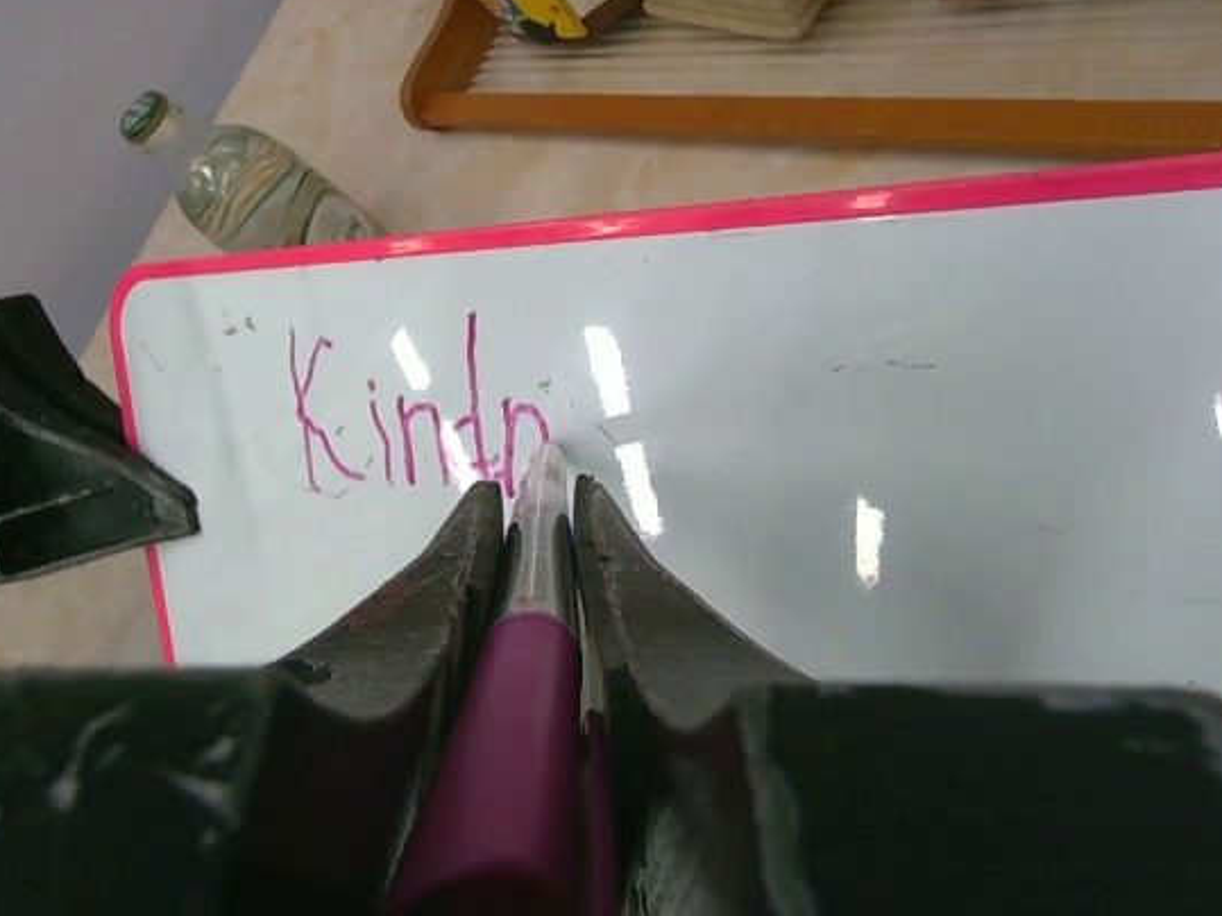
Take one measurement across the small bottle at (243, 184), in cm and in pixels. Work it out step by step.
Actual span: about 6.1 cm
Opposite edges: (204, 234), (277, 142)
Apparent span = sqrt((277 - 204)^2 + (234 - 142)^2) = 117 px
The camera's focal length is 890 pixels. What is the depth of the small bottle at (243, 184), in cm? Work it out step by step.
Distance = focal length * actual span / apparent span = 890 * 6.1 / 117 = 46.4 cm
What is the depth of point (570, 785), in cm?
6.9
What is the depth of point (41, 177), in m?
0.700
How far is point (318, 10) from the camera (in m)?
0.738
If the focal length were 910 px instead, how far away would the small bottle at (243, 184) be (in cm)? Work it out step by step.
Distance = focal length * actual span / apparent span = 910 * 6.1 / 117 = 47.4 cm
